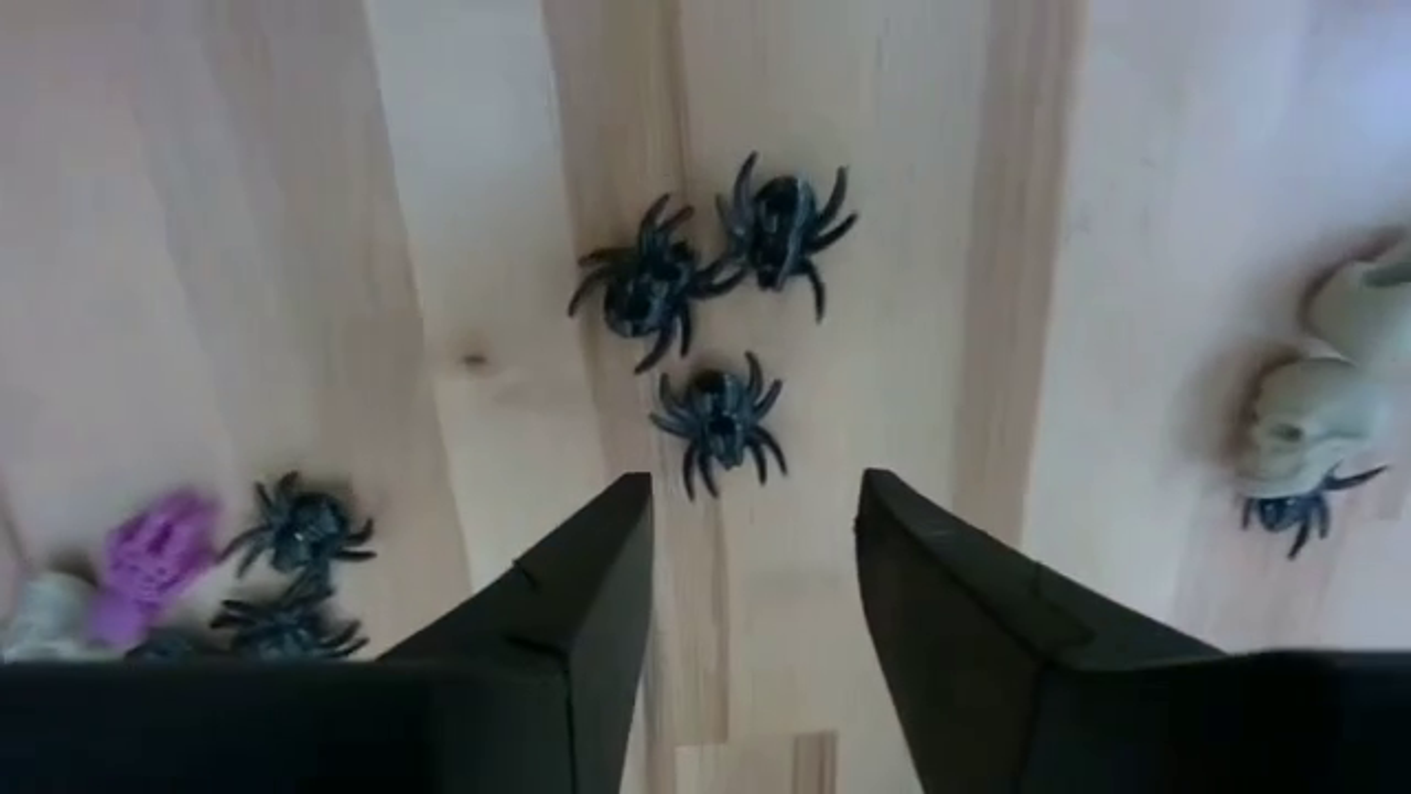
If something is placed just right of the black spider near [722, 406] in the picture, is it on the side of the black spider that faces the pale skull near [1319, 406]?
yes
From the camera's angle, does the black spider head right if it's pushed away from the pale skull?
no
